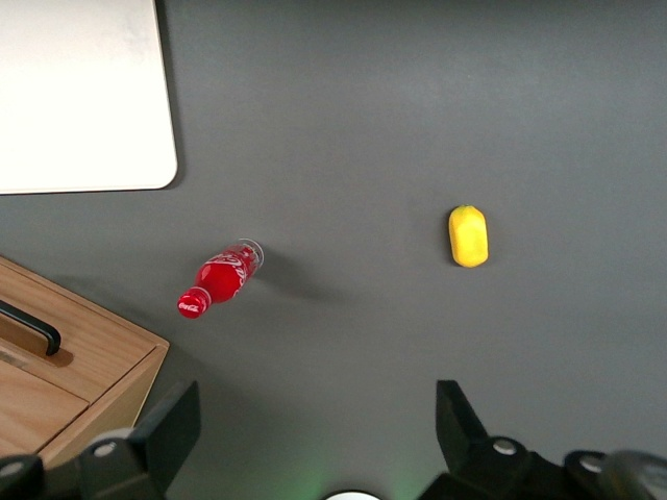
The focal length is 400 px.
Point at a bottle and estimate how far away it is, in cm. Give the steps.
Position in the image: (225, 271)
Opposite edges: (203, 265), (236, 293)
Span in the image = √((236 − 203)² + (293 − 265)²) = 43 px
Physical span ≈ 4.9 cm
Depth = focal length × physical span / span in the image = 400 × 4.9 / 43 = 45.6 cm
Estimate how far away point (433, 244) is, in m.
0.556
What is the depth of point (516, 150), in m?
0.516
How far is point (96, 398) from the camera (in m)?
0.473
